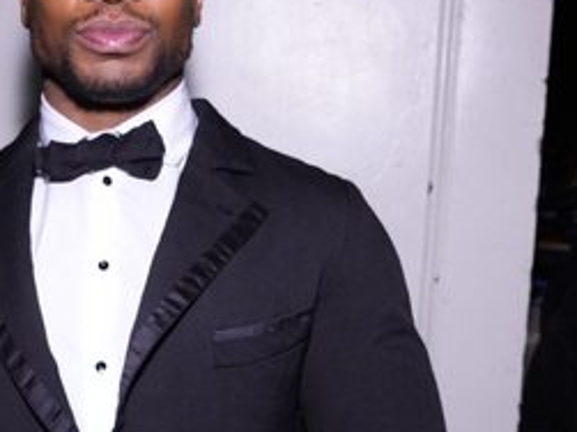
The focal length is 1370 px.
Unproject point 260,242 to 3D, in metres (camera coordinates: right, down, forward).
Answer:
(-0.03, 0.03, 1.47)

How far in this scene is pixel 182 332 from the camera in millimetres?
1425

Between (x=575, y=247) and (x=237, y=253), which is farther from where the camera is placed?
(x=575, y=247)

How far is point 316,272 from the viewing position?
1.47 metres

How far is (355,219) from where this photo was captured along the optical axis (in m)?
1.51

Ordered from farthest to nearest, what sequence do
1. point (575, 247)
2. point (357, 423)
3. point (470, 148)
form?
point (575, 247) > point (470, 148) > point (357, 423)

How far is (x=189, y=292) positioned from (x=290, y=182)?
0.61 ft

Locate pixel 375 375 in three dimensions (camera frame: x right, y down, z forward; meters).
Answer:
(0.09, 0.17, 1.43)

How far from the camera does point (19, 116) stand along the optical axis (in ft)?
6.91

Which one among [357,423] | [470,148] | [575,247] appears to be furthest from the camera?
[575,247]

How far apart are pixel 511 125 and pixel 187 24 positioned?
0.71 m

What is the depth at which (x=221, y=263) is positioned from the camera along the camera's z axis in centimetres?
145

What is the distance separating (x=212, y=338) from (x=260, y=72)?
31.3 inches

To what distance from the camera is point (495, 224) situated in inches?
83.5

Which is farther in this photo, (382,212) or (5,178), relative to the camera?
(382,212)

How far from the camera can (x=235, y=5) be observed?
2133mm

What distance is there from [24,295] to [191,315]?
186 mm

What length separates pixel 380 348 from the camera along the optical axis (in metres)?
1.44

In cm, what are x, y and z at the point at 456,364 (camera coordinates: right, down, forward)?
(26, 23, 213)

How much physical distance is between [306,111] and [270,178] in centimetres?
63

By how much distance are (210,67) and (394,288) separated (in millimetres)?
760

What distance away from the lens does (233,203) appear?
1497 millimetres

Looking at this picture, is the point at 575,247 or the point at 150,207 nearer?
the point at 150,207
